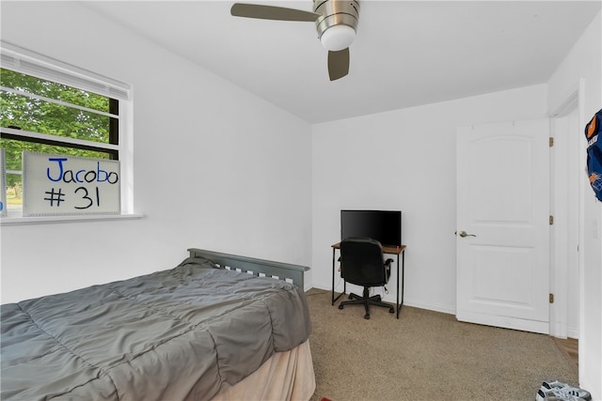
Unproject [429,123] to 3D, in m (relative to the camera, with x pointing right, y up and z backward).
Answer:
(1.58, 0.95, -3.26)

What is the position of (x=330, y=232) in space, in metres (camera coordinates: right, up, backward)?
(0.44, -0.48, -3.94)

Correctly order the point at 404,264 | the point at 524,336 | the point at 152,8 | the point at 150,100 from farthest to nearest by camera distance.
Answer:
the point at 404,264, the point at 524,336, the point at 150,100, the point at 152,8

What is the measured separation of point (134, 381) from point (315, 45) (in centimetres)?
223

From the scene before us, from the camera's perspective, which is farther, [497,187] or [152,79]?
[497,187]

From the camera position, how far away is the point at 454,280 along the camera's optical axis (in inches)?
123

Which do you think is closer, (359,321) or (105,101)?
(105,101)

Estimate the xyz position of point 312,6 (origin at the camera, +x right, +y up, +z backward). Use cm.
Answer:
(7, 117, -159)

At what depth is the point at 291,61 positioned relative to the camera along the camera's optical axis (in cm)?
227

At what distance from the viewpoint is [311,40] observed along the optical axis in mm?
1970

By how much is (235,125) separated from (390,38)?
1.62 m

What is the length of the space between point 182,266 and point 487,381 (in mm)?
2421

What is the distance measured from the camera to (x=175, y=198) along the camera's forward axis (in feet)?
7.16

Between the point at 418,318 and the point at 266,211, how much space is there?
211cm

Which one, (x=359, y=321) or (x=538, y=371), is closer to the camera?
(x=538, y=371)

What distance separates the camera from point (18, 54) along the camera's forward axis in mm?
1426

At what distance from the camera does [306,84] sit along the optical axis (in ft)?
8.92

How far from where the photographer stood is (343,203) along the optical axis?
3.82 m

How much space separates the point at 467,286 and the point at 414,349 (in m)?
1.07

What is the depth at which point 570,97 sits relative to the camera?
82.9 inches

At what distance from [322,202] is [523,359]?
8.83ft

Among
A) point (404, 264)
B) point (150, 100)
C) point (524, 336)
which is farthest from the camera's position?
point (404, 264)

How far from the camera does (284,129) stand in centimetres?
350
